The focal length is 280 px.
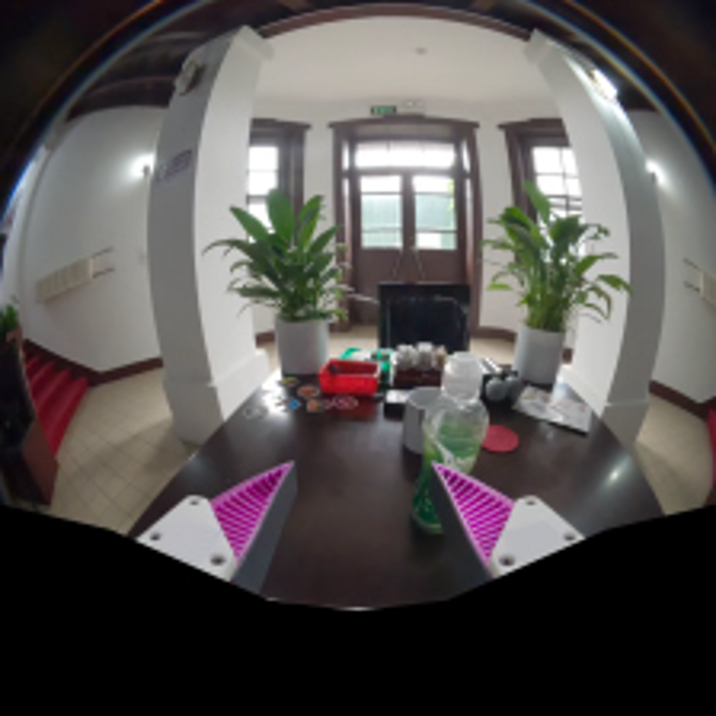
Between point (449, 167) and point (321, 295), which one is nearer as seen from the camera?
point (321, 295)

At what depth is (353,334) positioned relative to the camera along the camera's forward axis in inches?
143.65

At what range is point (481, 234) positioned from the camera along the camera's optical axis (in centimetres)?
296.1

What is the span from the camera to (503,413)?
0.56m

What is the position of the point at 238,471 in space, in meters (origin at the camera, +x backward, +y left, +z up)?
(-0.417, 0.208, -0.197)

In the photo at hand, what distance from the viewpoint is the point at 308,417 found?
58.5 centimetres

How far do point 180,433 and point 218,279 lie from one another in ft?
3.45

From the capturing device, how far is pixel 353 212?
3477mm

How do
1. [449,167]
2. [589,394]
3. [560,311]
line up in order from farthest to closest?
[449,167] > [589,394] > [560,311]

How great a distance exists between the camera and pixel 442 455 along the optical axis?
0.25 m

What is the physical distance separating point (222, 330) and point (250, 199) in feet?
8.25

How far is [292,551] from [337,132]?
405.2 centimetres

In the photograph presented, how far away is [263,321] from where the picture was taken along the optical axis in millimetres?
3367

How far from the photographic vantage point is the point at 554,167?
6.859 feet

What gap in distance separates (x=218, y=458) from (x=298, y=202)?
3.51 meters

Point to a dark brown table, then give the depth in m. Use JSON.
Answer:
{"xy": [321, 481], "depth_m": 0.406}

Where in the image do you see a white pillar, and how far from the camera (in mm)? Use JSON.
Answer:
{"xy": [206, 225], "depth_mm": 1114}

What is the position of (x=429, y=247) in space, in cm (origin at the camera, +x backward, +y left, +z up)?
(-351.6, -95.2, 147.7)

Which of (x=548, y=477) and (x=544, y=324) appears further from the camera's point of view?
(x=544, y=324)
